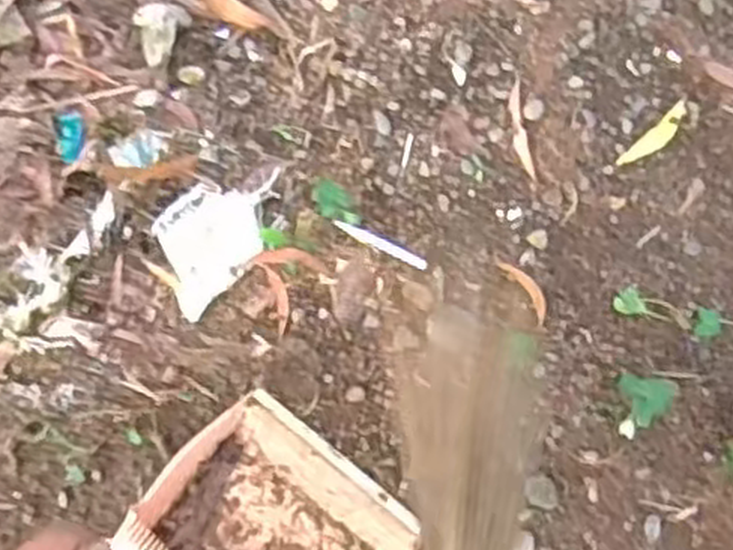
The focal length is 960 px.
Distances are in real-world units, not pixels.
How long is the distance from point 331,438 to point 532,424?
0.237 m

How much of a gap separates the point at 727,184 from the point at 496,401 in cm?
40.8

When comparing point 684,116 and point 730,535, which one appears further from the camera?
point 684,116

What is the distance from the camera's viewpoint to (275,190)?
121.0 centimetres

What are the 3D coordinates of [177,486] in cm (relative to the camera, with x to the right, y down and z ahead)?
(-21.3, 23.9, 111.5)

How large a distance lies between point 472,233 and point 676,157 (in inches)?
11.07

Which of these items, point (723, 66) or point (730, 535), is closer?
point (730, 535)

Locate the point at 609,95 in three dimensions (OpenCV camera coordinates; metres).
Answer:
(0.316, -0.234, 1.219)

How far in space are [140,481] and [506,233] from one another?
52.7 centimetres

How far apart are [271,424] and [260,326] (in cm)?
11.9

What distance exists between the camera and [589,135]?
120.4cm

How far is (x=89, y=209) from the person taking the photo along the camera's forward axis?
116.5cm

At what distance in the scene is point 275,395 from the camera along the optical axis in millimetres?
1162

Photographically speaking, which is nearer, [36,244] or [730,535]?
[730,535]

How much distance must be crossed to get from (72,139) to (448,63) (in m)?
0.484

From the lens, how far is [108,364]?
1179mm

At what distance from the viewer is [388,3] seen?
4.165 feet

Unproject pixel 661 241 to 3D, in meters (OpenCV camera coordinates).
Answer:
(0.369, -0.042, 1.171)

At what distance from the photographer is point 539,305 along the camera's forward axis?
1155mm

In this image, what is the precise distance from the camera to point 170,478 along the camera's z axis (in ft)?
3.652

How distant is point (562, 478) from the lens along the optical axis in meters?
1.099
